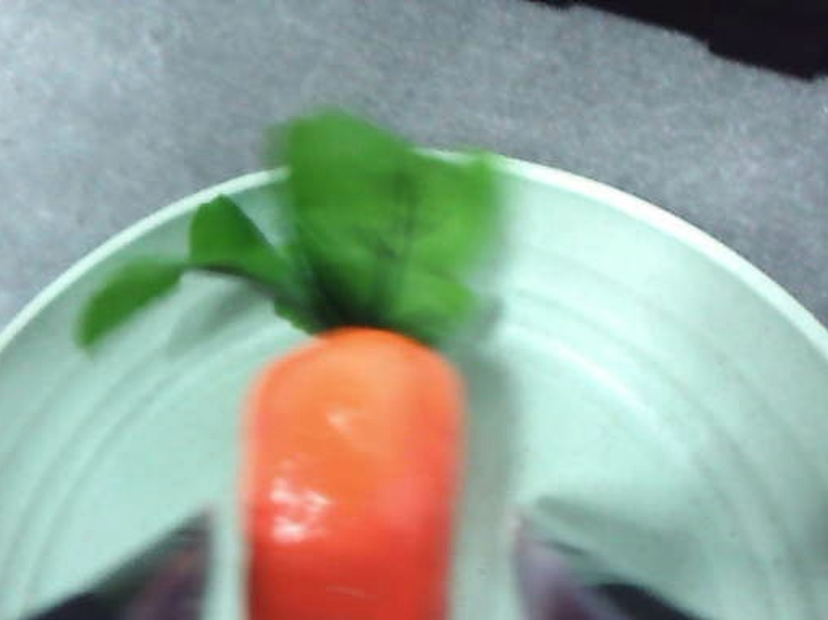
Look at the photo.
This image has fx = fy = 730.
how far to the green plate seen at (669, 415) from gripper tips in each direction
2.3 in right, 0.6 in up and 0.6 in forward
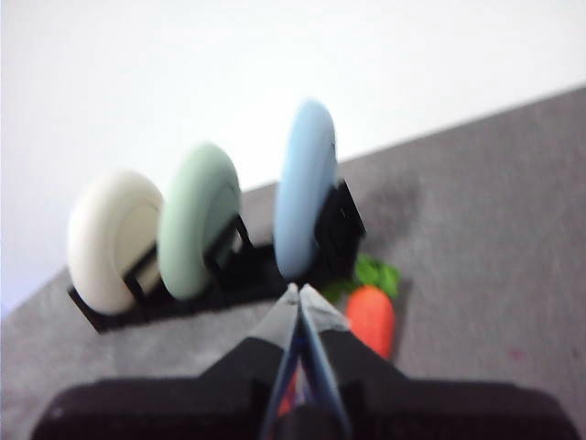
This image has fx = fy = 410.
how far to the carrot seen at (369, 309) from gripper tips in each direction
2.4 in right, 5.0 in down and 7.3 in forward
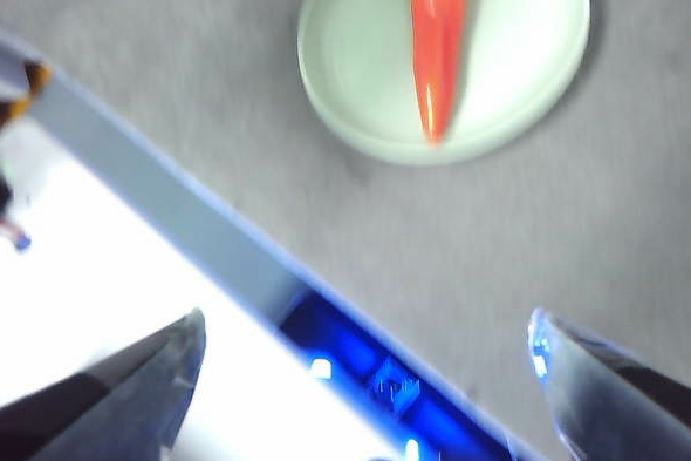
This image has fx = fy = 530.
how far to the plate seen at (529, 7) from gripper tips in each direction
4.3 in right, 3.1 in up and 10.9 in forward
